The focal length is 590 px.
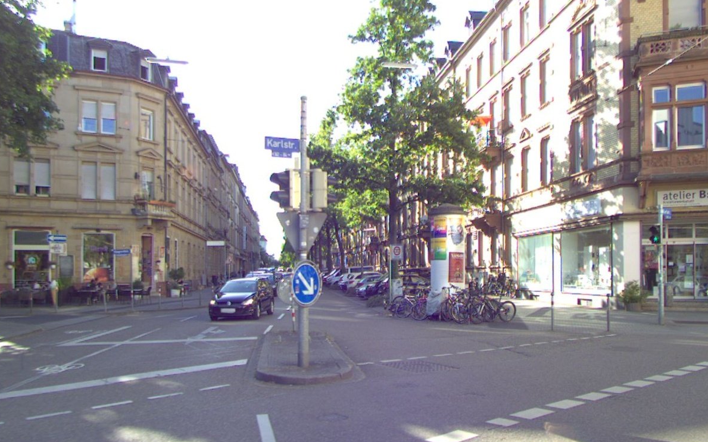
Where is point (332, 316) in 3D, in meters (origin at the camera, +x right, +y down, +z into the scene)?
(-0.81, 3.44, 21.93)

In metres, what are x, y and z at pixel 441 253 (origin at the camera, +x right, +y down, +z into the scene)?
(3.55, 1.31, 24.25)

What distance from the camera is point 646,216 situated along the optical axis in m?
22.0

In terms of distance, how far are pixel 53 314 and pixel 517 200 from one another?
2354 centimetres

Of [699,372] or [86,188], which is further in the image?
[86,188]

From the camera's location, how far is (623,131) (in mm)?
22632

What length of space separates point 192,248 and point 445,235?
29.0 metres

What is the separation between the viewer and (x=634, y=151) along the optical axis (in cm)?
2231

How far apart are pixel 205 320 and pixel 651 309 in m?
15.4

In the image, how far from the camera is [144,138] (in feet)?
114

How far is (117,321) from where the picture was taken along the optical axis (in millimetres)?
20570

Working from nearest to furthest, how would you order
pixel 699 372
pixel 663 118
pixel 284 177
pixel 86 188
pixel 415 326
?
pixel 699 372, pixel 415 326, pixel 663 118, pixel 86 188, pixel 284 177

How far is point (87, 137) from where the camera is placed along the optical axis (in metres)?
33.1

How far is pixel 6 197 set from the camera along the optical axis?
3114cm

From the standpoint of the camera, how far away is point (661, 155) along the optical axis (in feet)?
69.1

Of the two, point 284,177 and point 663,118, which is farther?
point 284,177

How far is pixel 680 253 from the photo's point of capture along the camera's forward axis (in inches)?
1087

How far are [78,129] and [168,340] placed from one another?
77.0 feet

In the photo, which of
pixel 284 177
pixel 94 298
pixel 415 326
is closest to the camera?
pixel 415 326

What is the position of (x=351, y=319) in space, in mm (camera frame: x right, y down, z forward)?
(-88, 3319, 20519)

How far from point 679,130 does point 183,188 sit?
1303 inches

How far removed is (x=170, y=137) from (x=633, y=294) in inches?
1134

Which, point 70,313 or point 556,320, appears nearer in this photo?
point 556,320
